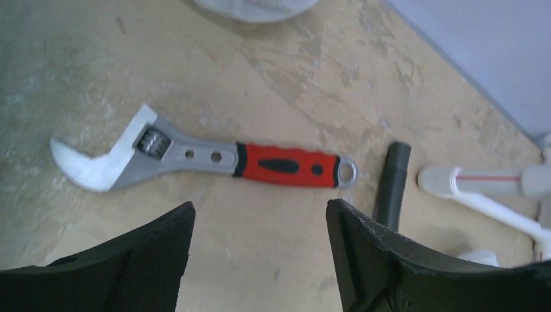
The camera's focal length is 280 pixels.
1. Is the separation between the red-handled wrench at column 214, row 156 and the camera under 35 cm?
yep
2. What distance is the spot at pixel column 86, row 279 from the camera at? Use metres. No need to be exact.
0.06 m
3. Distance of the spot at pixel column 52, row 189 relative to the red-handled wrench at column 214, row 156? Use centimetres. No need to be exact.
11 cm
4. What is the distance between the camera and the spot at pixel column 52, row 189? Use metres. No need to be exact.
0.18 m
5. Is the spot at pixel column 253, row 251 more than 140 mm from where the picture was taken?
yep
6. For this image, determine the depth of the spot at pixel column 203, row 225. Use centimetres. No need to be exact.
22 cm
